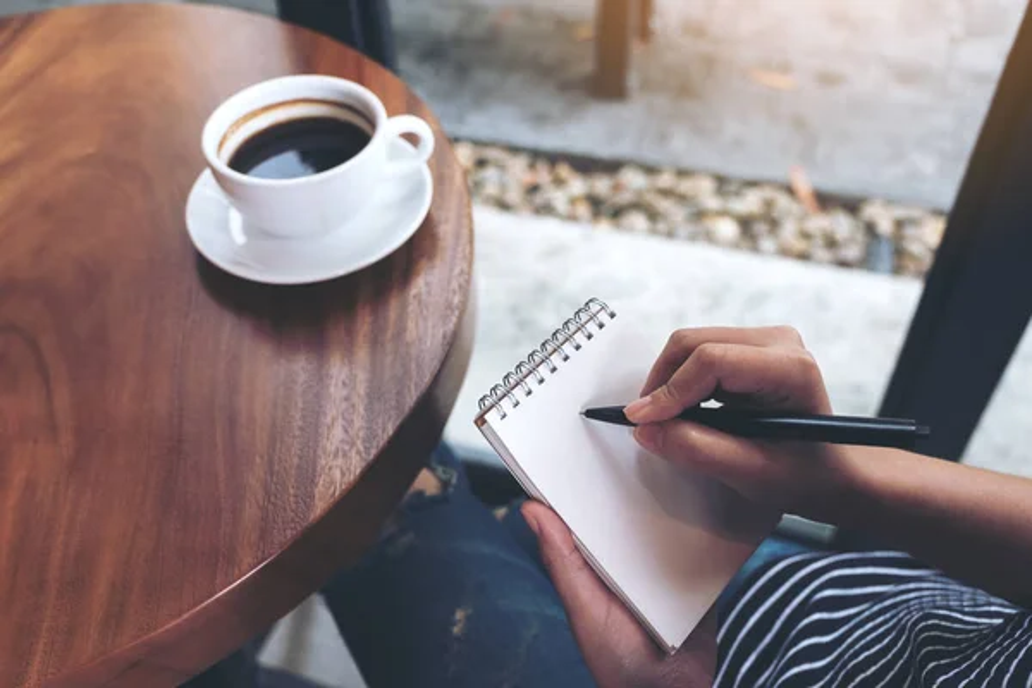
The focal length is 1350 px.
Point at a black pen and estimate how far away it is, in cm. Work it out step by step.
Pixel: (788, 427)
Opposite edges: (582, 413), (929, 434)
Span in the image = √((929 - 582)² + (434 - 413)²) = 348 px
Real span ≈ 14.9 cm
Depth = focal length · real span / span in the image = 1350 · 14.9 / 348 = 57.8 cm
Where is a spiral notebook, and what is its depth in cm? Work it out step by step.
Pixel: (620, 479)
Opposite edges: (534, 351), (706, 609)
Span in the image = √((706 - 534)² + (609 - 351)²) = 310 px
Real span ≈ 14.5 cm
Depth = focal length · real span / span in the image = 1350 · 14.5 / 310 = 63.1 cm
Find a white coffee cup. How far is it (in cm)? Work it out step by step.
Pixel: (315, 188)
Opposite edges: (207, 160), (432, 143)
Span in the image = √((432 - 207)² + (160 - 143)²) = 226 px
Real span ≈ 11.2 cm
Depth = focal length · real span / span in the image = 1350 · 11.2 / 226 = 66.9 cm
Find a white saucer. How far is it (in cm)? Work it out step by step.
Pixel: (308, 251)
Opposite edges: (196, 246), (425, 215)
Span in the image = √((425 - 196)² + (246 - 215)²) = 231 px
Real span ≈ 11.7 cm
Depth = focal length · real span / span in the image = 1350 · 11.7 / 231 = 68.4 cm
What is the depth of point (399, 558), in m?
0.757
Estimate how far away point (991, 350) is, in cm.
83.9
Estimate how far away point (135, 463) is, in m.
0.613
